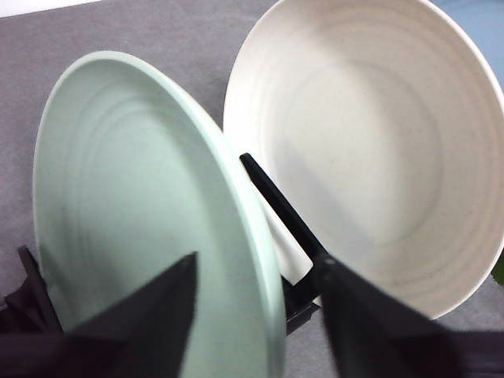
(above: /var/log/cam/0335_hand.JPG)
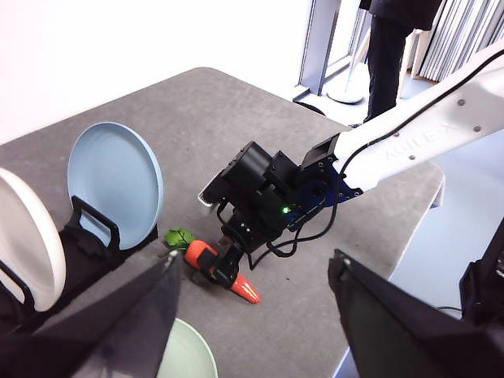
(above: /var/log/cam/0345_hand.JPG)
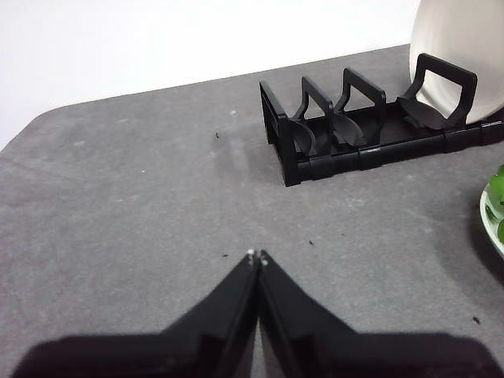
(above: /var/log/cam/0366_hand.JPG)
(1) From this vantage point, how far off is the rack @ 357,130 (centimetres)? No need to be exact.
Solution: 42cm
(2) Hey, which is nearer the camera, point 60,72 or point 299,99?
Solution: Point 299,99
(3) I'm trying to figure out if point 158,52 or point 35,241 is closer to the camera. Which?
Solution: Point 35,241
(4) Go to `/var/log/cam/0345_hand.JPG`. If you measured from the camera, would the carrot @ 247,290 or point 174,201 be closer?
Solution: The carrot @ 247,290
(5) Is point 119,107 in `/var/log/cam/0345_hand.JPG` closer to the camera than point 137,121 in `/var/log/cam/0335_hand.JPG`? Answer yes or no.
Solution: No
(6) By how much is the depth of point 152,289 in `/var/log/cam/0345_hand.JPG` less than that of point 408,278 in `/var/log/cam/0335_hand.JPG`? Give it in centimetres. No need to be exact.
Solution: 11cm
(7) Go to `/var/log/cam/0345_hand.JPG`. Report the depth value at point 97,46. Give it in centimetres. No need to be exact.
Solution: 89cm
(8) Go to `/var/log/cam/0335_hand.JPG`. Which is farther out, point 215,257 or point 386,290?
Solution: Point 386,290
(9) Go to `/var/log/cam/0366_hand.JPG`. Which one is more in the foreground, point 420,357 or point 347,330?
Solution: Point 420,357
